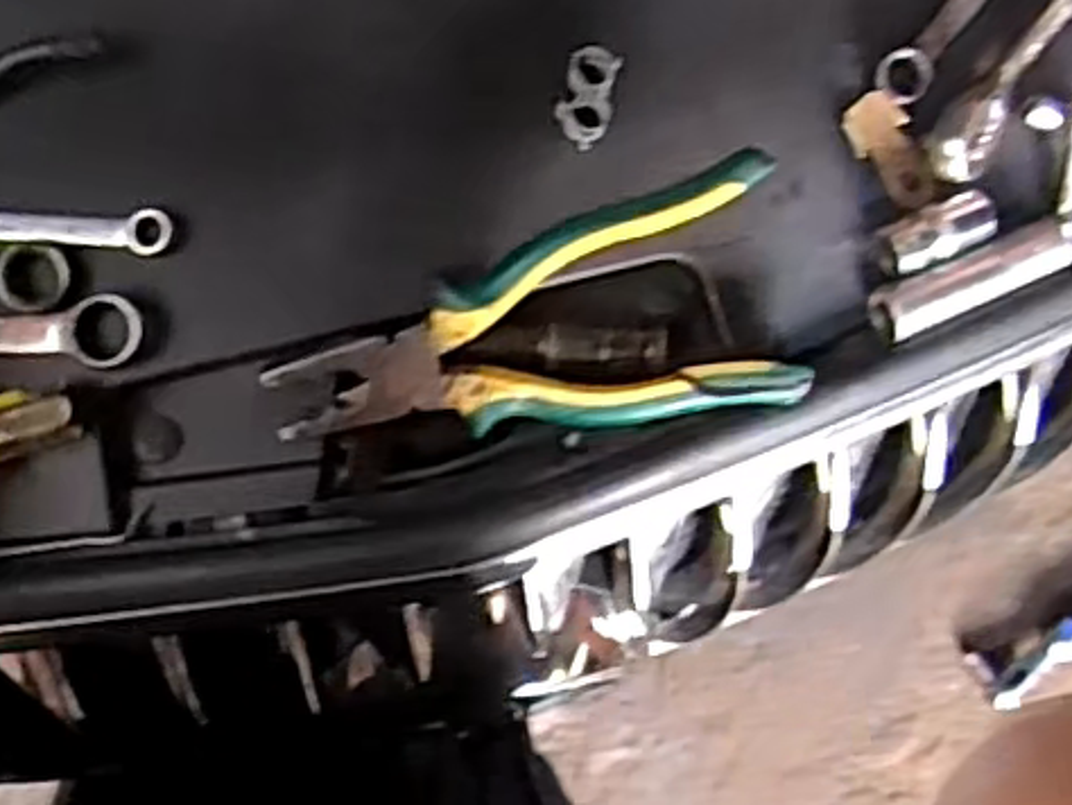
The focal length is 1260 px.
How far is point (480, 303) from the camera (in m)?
0.431
